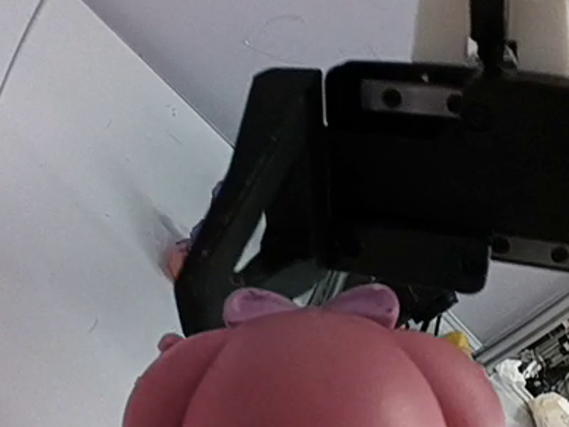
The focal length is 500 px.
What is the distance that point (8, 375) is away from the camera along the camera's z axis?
11.02 inches

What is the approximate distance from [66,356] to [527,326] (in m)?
0.661

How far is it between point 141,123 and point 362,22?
0.315 metres

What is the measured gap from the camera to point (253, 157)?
0.380 feet

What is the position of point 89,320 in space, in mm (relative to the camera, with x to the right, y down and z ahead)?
(-149, 81, 355)

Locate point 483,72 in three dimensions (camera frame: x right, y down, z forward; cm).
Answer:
(5.7, -4.1, 13.2)

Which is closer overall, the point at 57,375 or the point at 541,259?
the point at 541,259

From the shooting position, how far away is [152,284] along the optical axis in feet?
1.396

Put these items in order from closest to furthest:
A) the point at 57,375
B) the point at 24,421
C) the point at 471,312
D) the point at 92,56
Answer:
the point at 24,421 < the point at 57,375 < the point at 92,56 < the point at 471,312

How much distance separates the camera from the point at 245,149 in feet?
0.388

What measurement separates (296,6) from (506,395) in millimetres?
695

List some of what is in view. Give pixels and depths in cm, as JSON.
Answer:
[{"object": "pink toy", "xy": [316, 420], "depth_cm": 5.6}]

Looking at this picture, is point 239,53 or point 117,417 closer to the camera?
point 117,417

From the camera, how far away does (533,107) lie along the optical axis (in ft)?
0.393

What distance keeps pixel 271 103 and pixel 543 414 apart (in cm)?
84.0

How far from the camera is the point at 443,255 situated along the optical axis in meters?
0.145

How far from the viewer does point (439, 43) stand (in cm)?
14.6

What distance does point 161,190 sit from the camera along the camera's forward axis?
1.704 feet
